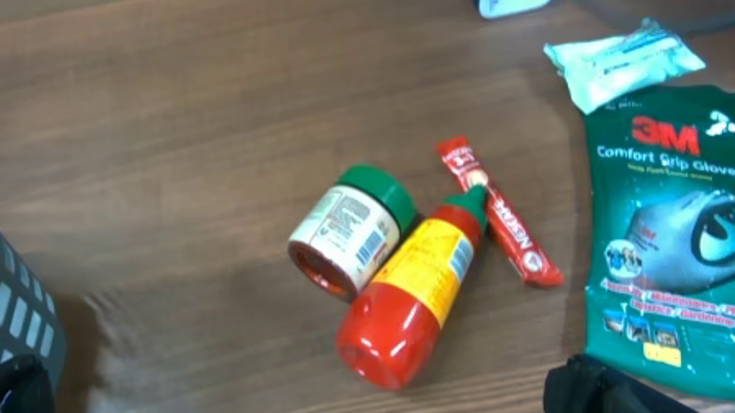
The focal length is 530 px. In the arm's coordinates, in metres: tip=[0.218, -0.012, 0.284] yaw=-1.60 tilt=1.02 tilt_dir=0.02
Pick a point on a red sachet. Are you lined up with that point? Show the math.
Red sachet: at (541, 274)
Spot straight below the gripper: below the image
Offset right in the image: about 0.157 m
Offset up in the image: about 0.142 m
Image right, in the arm's axes = (cos(yaw), sin(yaw)) = (cos(-1.60), sin(-1.60)) = (-0.029, -1.000)
Image up, in the arm's axes = (-sin(yaw), cos(yaw)) = (1.000, -0.029)
Move = offset right * image right + offset up * image up = 0.157 * (-0.029, -1.000) + 0.142 * (1.000, -0.029) = (0.137, -0.161) m
Target = tip + move = (0.218, -0.012) + (0.137, -0.161) = (0.355, -0.173) m
Length of the move = sqrt(0.137^2 + (-0.161)^2) = 0.211 m
Lined up (within 0.02 m)? 0.211 >= 0.02, so no
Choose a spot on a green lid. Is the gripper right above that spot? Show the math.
Green lid: at (365, 177)
Spot straight below the gripper: below the image
Offset right in the image: about 0.026 m
Offset up in the image: about 0.200 m
Image right, in the arm's axes = (cos(yaw), sin(yaw)) = (cos(-1.60), sin(-1.60)) = (-0.029, -1.000)
Image up, in the arm's axes = (-sin(yaw), cos(yaw)) = (1.000, -0.029)
Move = offset right * image right + offset up * image up = 0.026 * (-0.029, -1.000) + 0.200 * (1.000, -0.029) = (0.199, -0.032) m
Target = tip + move = (0.218, -0.012) + (0.199, -0.032) = (0.417, -0.044) m
Length of the move = sqrt(0.199^2 + (-0.032)^2) = 0.202 m
Lined up (within 0.02 m)? 0.202 >= 0.02, so no
